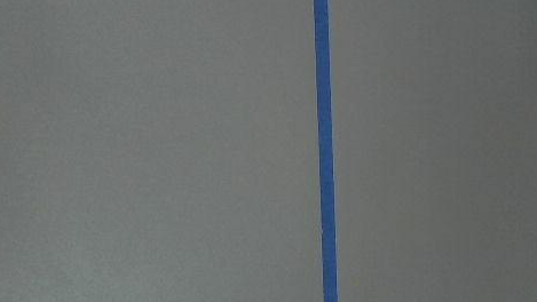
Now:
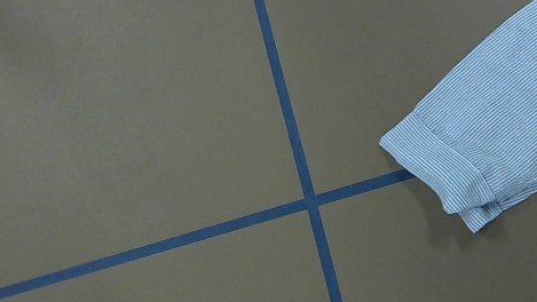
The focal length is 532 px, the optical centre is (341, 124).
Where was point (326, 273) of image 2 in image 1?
out of view
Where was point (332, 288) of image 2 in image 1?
out of view
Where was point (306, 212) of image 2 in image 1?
out of view
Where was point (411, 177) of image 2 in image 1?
out of view
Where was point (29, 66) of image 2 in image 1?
out of view
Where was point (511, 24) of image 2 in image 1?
out of view
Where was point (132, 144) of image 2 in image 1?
out of view
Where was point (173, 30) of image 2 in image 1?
out of view
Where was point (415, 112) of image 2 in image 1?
out of view
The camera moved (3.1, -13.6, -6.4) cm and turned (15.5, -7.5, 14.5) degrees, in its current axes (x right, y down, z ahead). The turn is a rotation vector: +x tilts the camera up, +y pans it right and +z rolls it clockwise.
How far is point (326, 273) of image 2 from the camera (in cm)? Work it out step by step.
Same point in image 1: out of view, so can't triangulate
Depth: about 45.9 cm
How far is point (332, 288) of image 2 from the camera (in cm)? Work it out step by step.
Same point in image 1: out of view, so can't triangulate
Depth: about 45.5 cm
